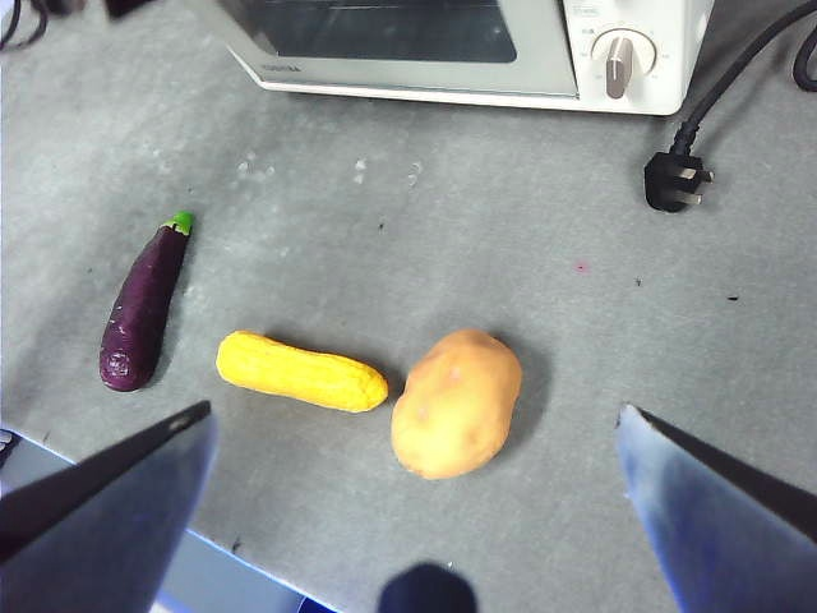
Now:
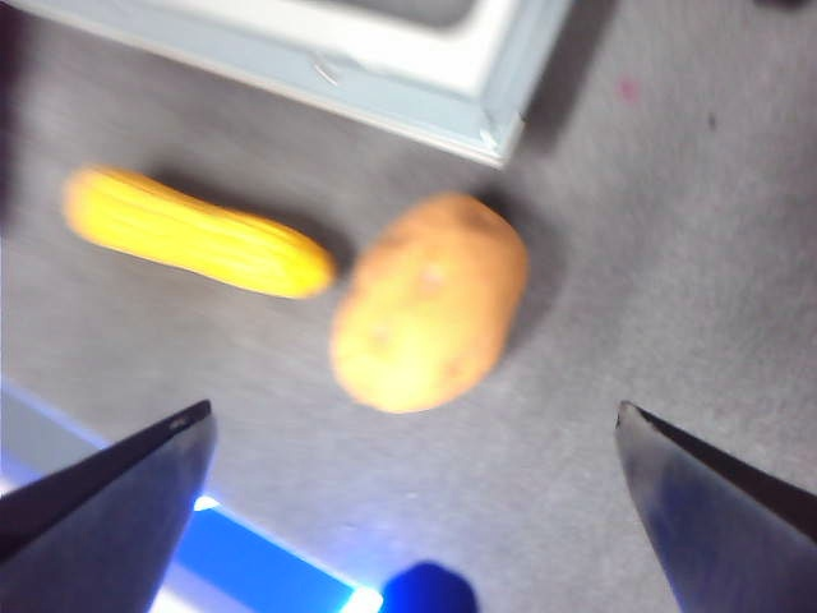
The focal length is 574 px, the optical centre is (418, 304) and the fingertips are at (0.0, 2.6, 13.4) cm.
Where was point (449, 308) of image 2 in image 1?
[466, 391]
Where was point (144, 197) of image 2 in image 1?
[265, 345]
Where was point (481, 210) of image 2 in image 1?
[488, 337]
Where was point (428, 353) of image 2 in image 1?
[454, 423]
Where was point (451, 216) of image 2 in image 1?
[466, 338]
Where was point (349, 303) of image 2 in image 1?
[402, 398]
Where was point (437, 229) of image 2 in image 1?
[457, 345]
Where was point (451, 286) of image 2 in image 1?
[467, 378]
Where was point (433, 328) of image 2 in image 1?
[456, 405]
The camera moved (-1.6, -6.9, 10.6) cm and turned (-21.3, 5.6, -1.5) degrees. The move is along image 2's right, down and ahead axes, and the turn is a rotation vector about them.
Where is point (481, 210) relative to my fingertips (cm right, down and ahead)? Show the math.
In image 1: (488, 337)
Lens distortion: small
With the camera's turn undone = (488, 337) rotated by (21.3, -5.6, 1.5) degrees = (435, 119)
Disparity in y = 119 − 210 = -91 px
Pixels from centre = 119 − 304 = -185 px
Depth = (focal length × move down − pixels from centre × move ahead) ÷ disparity = (574 × (-6.9) − (-185) × 10.6) ÷ (-91) = (-3960.6 − (-1961)) ÷ (-91) = -1999.6 ÷ (-91) = 22.0 cm
Right of the camera = (x − centre x) × depth ÷ focal length = (481 − 418) × 22.0 ÷ 574 = 2.4 cm
Down from the camera = (y − centre y) × depth ÷ focal length = (210 − 304) × 22.0 ÷ 574 = -3.6 cm
From the fingertips = (right, down, depth) − fingertips = (2.4, -3.6, 22.0) − (0.0, 2.6, 13.4) = (2.4, -6.2, 8.6) cm
Between the fingers? no
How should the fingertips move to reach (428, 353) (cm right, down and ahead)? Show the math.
In image 1: (454, 423)
Lens distortion: small
With the camera's turn undone = (454, 423) rotated by (21.3, -5.6, 1.5) degrees = (397, 207)
Disparity in y = 207 − 353 = -146 px
Pixels from centre = 207 − 304 = -97 px
Depth = (focal length × move down − pixels from centre × move ahead) ÷ disparity = (574 × (-6.9) − (-97) × 10.6) ÷ (-146) = (-3960.6 − (-1028.2)) ÷ (-146) = -2932.4 ÷ (-146) = 20.1 cm
Right of the camera = (x − centre x) × depth ÷ focal length = (428 − 418) × 20.1 ÷ 574 = 0.4 cm
Down from the camera = (y − centre y) × depth ÷ focal length = (353 − 304) × 20.1 ÷ 574 = 1.7 cm
From the fingertips = (right, down, depth) − fingertips = (0.4, 1.7, 20.1) − (0.0, 2.6, 13.4) = (0.4, -0.9, 6.7) cm
Between the fingers? no
